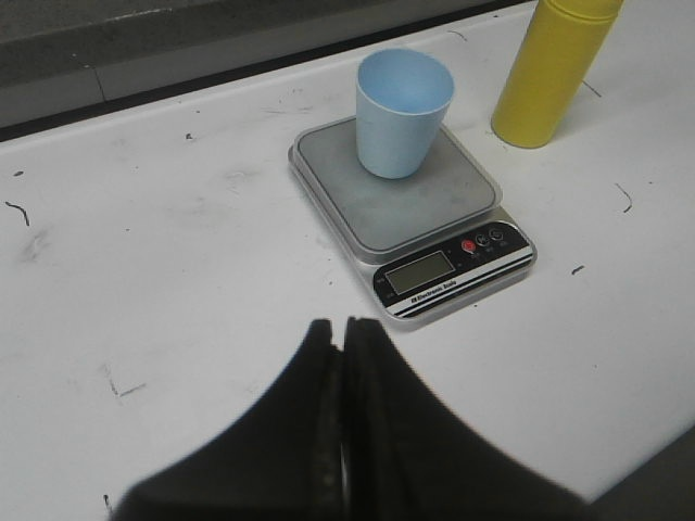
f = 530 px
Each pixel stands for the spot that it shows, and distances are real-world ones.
> Work out how far point <463, 470> is from point <66, 286>. Tell me briefly.
Looks like 41.3 cm.
> Does point <66, 286> or point <210, 143> sit farther from the camera? Tell me briefly.
Farther: point <210, 143>
> Depth to point <121, 461>, please. Tell me briefly.
It's 33.8 cm away.
> Are the camera and point <463, 470> separated by more than 13 cm?
Nope.
> Distance of point <41, 488> from the lens? Tell me briefly.
Estimated at 32.5 cm.
> the depth at point <212, 346>? Tell me briefly.
The depth is 38.9 cm.
> Along the viewing direction, how far away is point <508, 460>? Tell me briefly.
The depth is 6.7 cm.
> How far is point <121, 461> to point <212, 346>? Tell me briefly.
About 9.1 cm apart.
